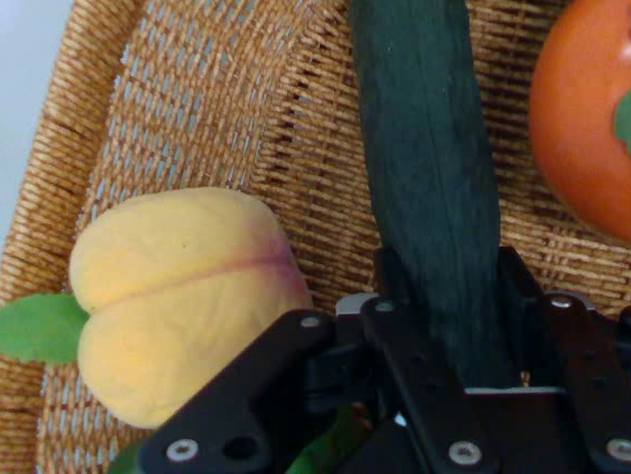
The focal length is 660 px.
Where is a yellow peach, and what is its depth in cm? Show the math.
Pixel: (180, 298)
Opposite edges: (78, 361), (270, 210)
Size in the image = sqrt((270 - 78)^2 + (361 - 210)^2) = 244 px
Physical size: about 7.4 cm
Distance = focal length * physical size / size in the image = 660 * 7.4 / 244 = 20.0 cm
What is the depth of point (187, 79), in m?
0.257
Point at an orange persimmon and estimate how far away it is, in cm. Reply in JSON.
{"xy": [609, 112], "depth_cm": 16.8}
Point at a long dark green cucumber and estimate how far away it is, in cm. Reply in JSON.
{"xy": [423, 144], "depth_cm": 18.1}
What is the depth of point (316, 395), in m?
0.143
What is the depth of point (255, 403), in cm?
11.7
